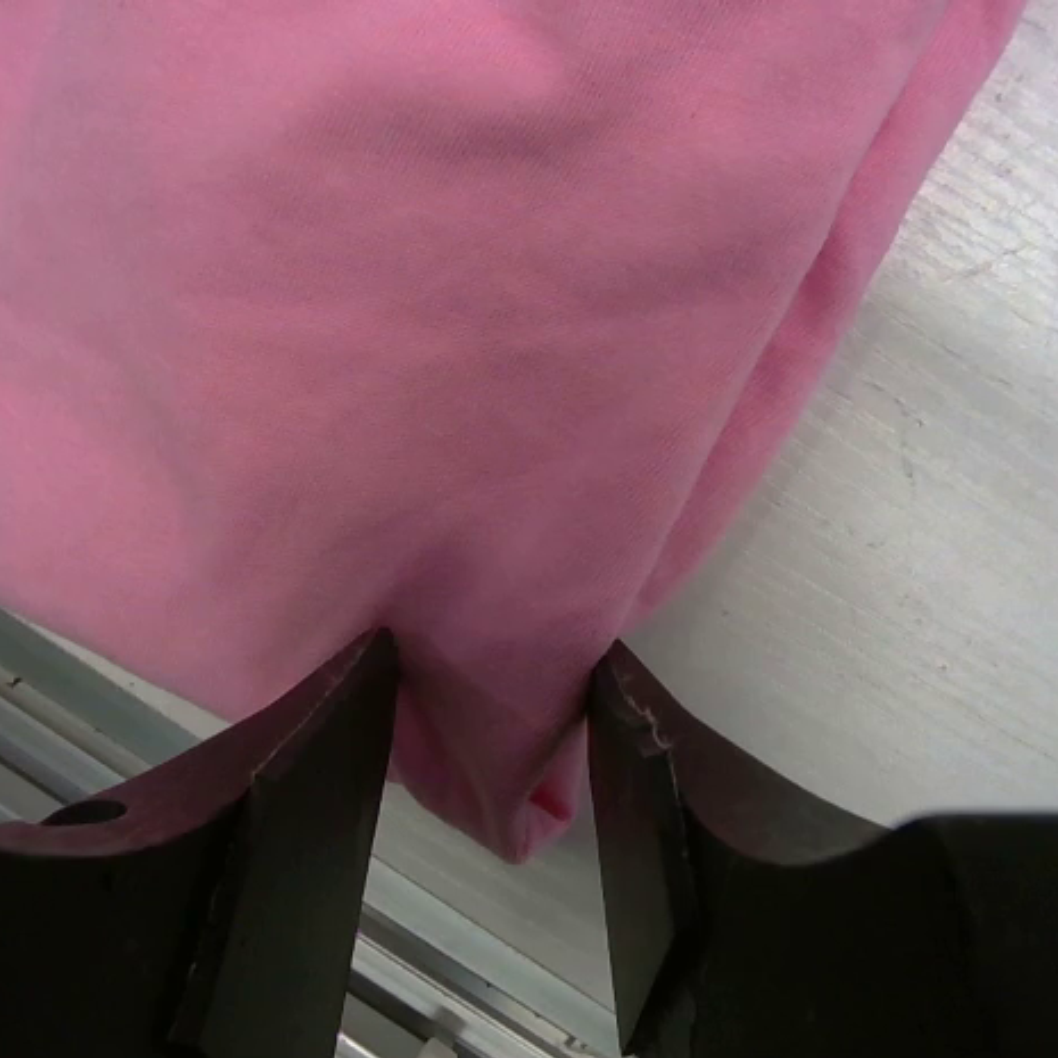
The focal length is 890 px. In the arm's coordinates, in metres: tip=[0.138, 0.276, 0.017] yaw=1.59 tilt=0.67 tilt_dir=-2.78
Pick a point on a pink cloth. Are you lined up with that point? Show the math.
Pink cloth: pixel (244, 331)
Going straight down, the gripper lands at: (488, 658)
Offset right in the picture ~ -0.030 m
Offset up in the picture ~ 0.054 m
Picture right, in the arm's axes = (cos(yaw), sin(yaw)) = (cos(1.59), sin(1.59)) = (-0.019, 1.000)
Picture up, in the arm's axes = (-sin(yaw), cos(yaw)) = (-1.000, -0.019)
Move = offset right * picture right + offset up * picture up = -0.030 * (-0.019, 1.000) + 0.054 * (-1.000, -0.019) = (-0.053, -0.031) m
Target = tip + move = (0.138, 0.276) + (-0.053, -0.031) = (0.085, 0.245) m
Length of the move = sqrt((-0.053)**2 + (-0.031)**2) = 0.061 m
Lined up (within 0.02 m)? 0.061 >= 0.02, so no
